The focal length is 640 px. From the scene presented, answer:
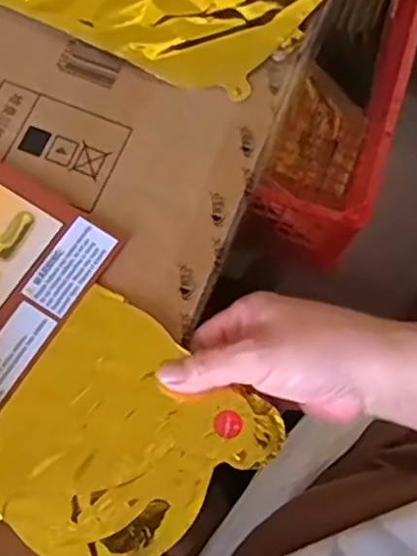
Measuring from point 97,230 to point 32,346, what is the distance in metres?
0.078

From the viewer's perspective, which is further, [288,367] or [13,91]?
[13,91]

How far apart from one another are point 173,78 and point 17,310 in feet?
0.597

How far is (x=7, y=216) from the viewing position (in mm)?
370

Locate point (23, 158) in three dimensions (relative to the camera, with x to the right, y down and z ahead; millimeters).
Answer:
(-114, -73, 392)

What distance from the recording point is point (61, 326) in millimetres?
353

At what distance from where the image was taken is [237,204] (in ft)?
1.305

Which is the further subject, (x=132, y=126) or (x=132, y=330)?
(x=132, y=126)

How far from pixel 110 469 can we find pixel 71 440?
0.026 m

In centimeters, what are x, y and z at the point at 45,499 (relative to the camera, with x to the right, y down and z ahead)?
(-8.4, 11.4, 32.0)

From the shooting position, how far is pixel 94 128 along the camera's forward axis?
40.6 cm

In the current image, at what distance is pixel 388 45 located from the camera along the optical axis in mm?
807

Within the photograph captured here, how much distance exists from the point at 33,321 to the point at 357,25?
606mm

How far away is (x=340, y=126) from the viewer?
855 mm

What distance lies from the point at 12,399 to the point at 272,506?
241 millimetres

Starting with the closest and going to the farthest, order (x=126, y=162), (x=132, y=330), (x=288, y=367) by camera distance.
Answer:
(x=288, y=367), (x=132, y=330), (x=126, y=162)

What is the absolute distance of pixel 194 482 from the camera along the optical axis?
327mm

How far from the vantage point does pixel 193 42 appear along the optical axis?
16.94 inches

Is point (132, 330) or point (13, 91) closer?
point (132, 330)

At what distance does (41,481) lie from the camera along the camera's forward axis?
32.3cm

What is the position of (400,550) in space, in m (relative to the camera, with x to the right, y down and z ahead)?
(0.100, 0.144, 0.338)

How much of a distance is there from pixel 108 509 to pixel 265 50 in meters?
0.304

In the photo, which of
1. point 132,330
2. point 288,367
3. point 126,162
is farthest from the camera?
point 126,162
